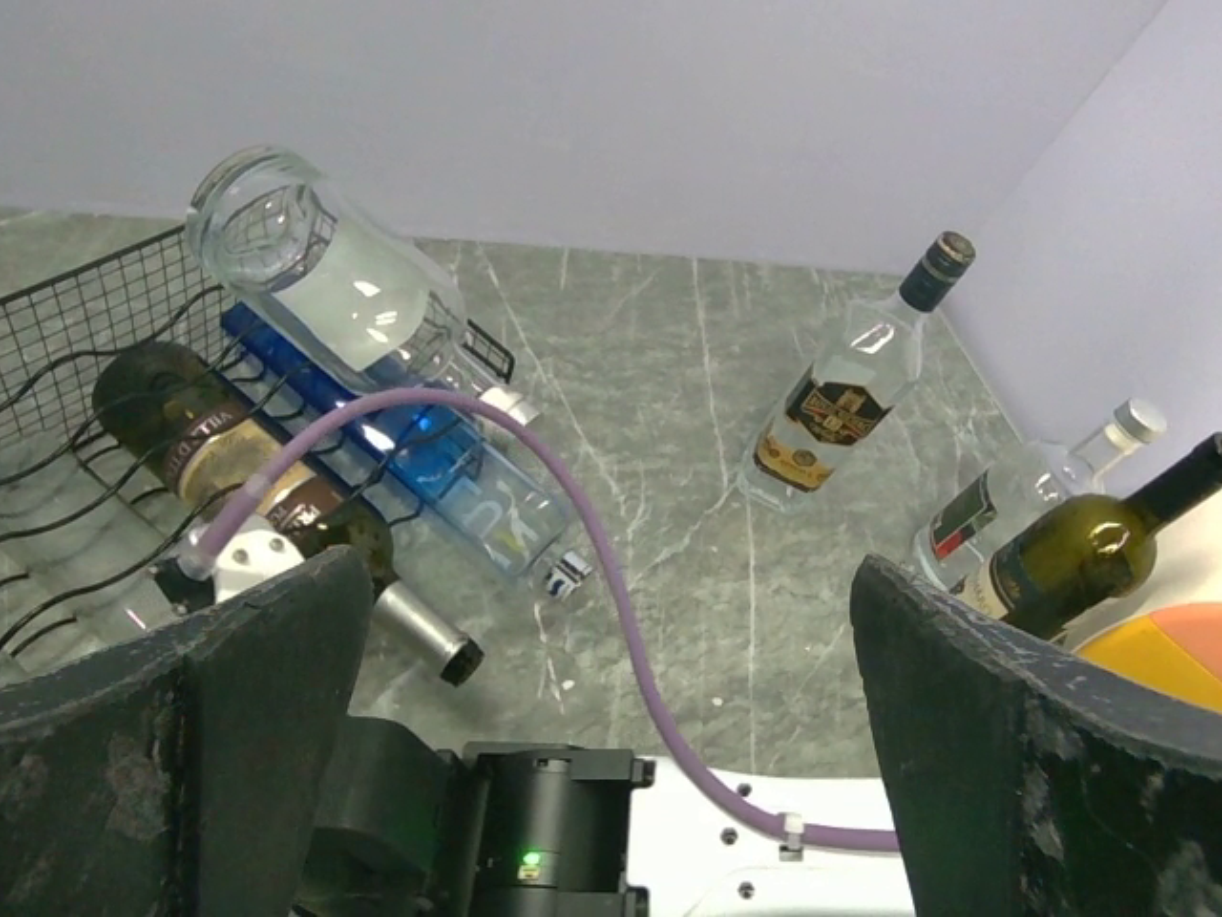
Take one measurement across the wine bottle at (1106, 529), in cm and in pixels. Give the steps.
Real size ≈ 6.7 cm
Endpoints: (1086, 494), (1139, 585)
Apparent size = √((1139 - 1086)² + (585 - 494)²) = 105 px
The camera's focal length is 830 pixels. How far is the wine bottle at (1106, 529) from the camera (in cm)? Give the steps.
Distance from the camera = focal length · real size / apparent size = 830 · 6.7 / 105 = 53.0 cm
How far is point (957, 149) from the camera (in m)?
0.897
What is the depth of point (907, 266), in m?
1.033
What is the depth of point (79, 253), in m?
0.635
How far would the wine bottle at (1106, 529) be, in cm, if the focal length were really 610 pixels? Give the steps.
Distance from the camera = focal length · real size / apparent size = 610 · 6.7 / 105 = 38.9 cm
